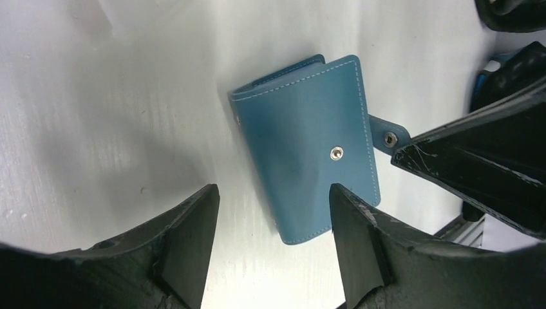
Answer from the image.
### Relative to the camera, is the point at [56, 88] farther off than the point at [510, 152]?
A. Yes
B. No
B. No

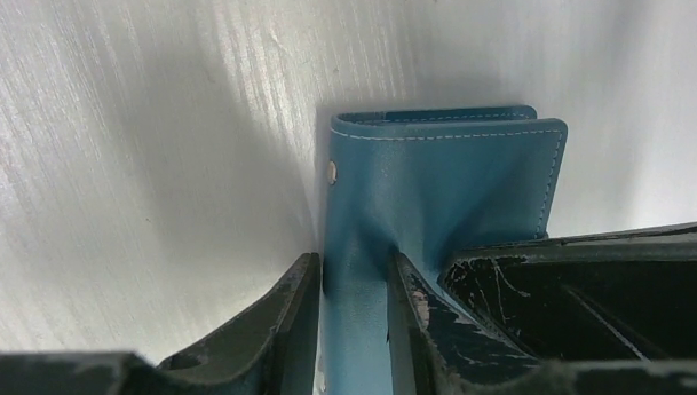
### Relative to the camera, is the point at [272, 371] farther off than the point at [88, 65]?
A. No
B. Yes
A. No

